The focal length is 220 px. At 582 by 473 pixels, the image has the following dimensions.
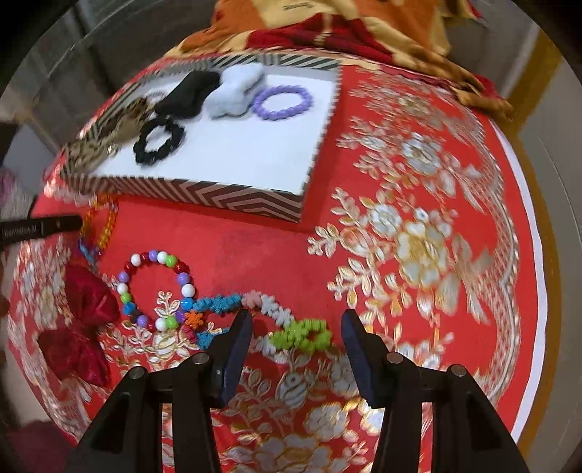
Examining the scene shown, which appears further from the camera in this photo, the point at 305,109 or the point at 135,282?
the point at 305,109

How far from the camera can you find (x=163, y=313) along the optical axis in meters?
0.140

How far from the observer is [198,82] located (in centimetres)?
19.5

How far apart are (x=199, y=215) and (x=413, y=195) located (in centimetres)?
17.8

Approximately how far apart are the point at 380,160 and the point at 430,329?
0.486 ft

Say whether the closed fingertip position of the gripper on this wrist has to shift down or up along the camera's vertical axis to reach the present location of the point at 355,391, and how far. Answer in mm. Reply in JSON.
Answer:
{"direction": "down", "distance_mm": 49}

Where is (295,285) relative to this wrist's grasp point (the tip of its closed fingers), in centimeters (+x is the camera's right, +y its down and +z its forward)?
(0.0, -1.9, 1.7)

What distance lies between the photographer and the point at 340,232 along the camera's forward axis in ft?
0.516

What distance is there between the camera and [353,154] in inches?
7.17

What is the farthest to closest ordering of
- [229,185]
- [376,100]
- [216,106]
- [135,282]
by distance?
[376,100] > [216,106] > [135,282] > [229,185]

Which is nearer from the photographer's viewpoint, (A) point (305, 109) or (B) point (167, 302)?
(B) point (167, 302)

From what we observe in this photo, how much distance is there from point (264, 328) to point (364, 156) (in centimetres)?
16.6

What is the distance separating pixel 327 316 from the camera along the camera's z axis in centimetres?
13.9

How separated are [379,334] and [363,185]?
0.115 m

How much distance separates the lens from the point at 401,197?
16.7 centimetres

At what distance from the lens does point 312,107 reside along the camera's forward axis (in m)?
0.202

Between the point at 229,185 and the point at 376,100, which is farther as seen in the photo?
the point at 376,100

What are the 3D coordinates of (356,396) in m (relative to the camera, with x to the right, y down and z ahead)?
(0.040, 0.089, 0.121)

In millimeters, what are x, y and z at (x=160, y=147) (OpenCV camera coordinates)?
(-133, -111, 176)

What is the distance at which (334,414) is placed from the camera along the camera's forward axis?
0.385 feet

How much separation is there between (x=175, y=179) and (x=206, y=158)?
0.065m

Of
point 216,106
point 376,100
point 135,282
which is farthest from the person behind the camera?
point 376,100

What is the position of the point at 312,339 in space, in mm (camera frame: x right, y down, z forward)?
(11, 48, 127)

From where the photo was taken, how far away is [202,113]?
0.676 feet

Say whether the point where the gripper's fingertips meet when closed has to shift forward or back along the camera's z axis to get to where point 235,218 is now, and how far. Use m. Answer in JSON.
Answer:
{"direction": "forward", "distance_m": 0.033}

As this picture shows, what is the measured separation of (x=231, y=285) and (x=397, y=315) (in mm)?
114

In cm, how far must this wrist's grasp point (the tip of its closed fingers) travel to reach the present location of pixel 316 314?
1.7
